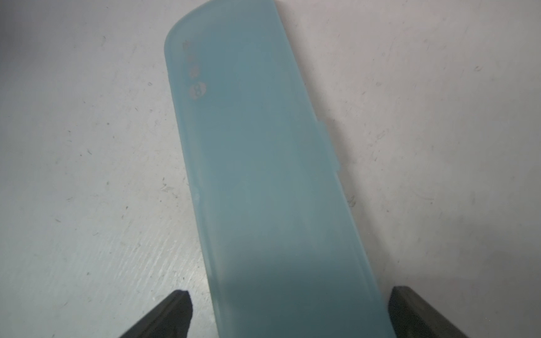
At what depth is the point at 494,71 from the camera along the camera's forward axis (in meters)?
0.107

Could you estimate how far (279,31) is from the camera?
0.133 metres

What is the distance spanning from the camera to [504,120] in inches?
4.01

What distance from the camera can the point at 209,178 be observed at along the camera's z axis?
0.406ft

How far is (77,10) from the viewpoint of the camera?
182 millimetres

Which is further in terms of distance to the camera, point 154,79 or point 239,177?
point 154,79

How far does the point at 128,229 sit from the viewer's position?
131mm

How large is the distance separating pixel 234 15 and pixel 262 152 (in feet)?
0.311

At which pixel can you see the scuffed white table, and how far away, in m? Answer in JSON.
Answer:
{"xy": [59, 175], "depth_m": 0.151}

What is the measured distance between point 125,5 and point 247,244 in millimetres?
201

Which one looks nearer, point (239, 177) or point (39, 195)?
point (239, 177)

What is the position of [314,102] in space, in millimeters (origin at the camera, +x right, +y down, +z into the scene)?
(26, -36, 122)

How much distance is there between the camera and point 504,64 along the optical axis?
107mm

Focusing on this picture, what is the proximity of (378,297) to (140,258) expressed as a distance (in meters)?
0.133

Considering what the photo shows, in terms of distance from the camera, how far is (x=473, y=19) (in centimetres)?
11.4

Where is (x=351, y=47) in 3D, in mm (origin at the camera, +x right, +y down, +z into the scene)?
(48, -67, 125)

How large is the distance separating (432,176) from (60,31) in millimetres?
293

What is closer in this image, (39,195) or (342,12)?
(342,12)
